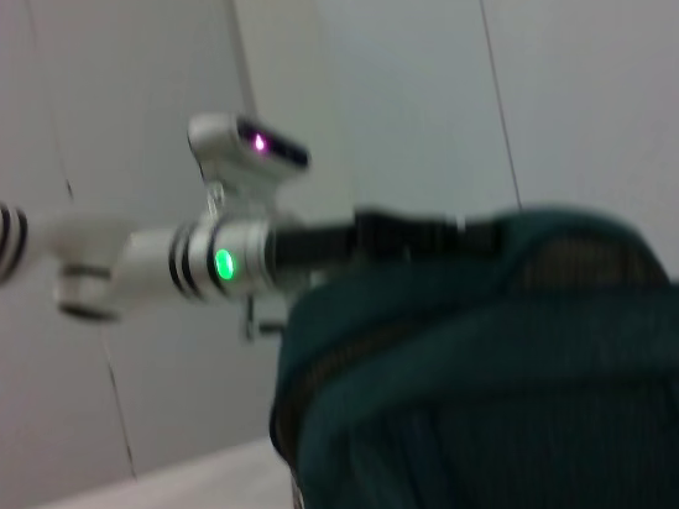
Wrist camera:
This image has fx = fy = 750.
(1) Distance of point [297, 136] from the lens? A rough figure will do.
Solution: About 117cm
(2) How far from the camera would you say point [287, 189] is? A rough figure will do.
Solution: About 125cm
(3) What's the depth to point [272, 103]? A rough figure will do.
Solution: About 123cm
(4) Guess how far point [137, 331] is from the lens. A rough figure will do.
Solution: About 130cm
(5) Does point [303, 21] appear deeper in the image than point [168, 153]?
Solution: No
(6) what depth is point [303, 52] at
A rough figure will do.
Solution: About 108cm
